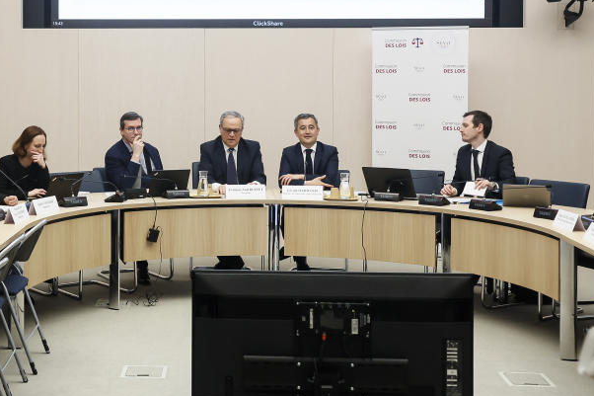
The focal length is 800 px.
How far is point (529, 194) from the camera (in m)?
5.363
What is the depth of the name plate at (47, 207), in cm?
509.8
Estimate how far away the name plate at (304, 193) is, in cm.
608.2
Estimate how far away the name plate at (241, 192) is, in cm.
598.4
